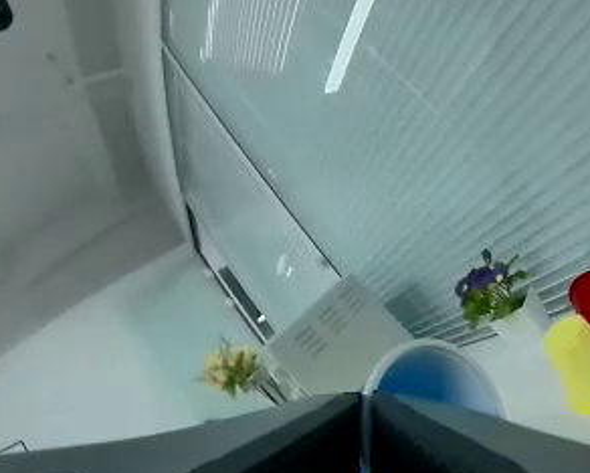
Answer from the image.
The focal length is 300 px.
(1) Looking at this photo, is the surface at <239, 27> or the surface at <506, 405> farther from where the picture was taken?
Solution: surface at <239, 27>
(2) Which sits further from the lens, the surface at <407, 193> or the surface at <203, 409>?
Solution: surface at <203, 409>
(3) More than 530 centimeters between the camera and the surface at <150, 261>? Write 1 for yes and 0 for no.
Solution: 0
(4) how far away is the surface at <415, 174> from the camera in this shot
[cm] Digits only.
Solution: 50.8
